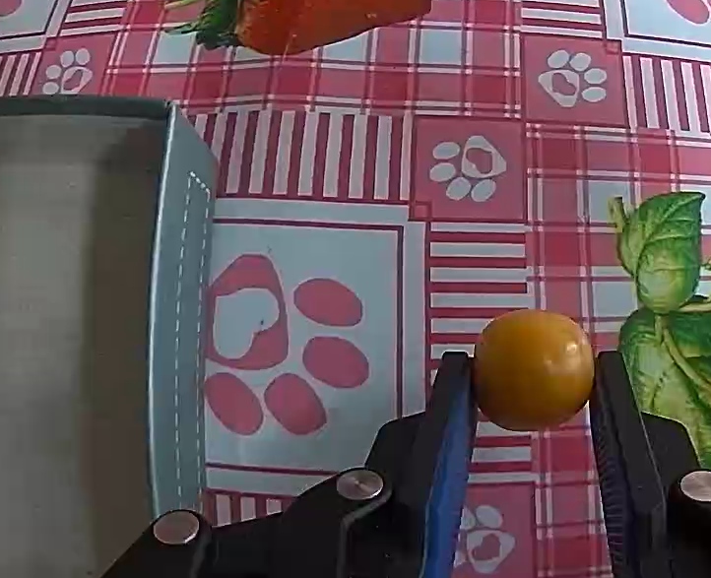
- Need the closer of the round yellow-orange berry seen at (534, 369) and the spot at (350, 127) to the camera.
- The round yellow-orange berry seen at (534, 369) sits closer.
- How far into the scene is the spot at (231, 307), counting from the camera?
- Approximately 153 millimeters.
- Find the real distance, not the image one, between the spot at (212, 371) and the round yellow-orange berry seen at (534, 369).
- Best guess: 83 millimeters.
- Distance of the spot at (127, 325) from camera < 200 millimeters?
- Yep
